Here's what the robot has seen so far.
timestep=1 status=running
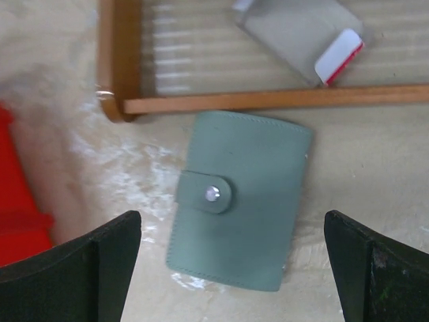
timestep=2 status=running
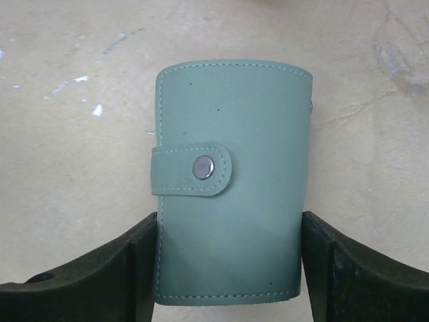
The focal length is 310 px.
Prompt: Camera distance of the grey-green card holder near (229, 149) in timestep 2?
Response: 12.5 cm

